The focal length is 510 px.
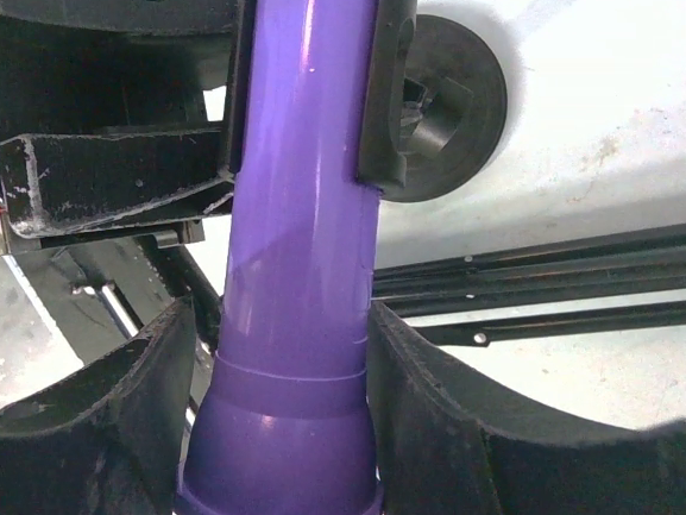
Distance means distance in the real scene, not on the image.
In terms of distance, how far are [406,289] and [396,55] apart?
209 mm

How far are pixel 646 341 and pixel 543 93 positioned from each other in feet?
0.522

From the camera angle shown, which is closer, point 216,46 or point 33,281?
point 216,46

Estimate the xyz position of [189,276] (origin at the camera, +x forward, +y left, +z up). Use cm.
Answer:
(39.2, 12.1, -1.5)

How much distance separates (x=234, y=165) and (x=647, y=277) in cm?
24.4

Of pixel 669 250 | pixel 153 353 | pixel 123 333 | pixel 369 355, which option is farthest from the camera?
pixel 123 333

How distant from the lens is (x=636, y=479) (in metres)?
0.042

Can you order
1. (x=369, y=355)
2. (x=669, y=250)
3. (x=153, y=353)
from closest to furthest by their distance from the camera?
(x=153, y=353) < (x=369, y=355) < (x=669, y=250)

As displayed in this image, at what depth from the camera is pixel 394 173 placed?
115 millimetres

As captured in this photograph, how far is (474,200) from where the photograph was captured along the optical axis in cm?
32.9

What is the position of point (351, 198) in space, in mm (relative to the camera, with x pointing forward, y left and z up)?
(111, -1, 13)

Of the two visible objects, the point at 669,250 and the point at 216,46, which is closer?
the point at 216,46

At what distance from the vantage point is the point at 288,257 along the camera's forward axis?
4.29 inches

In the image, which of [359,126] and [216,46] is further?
[216,46]

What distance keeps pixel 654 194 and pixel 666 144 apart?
28 mm

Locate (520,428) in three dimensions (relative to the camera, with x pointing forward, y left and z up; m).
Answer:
(0.065, -0.021, -0.021)

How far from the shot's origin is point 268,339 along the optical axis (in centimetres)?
10.9

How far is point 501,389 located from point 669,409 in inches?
11.87

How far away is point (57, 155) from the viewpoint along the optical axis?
108mm

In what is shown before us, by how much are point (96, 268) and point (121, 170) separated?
32.3 centimetres

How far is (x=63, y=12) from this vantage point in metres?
0.108

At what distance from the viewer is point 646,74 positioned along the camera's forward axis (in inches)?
11.65

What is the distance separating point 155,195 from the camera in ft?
0.418
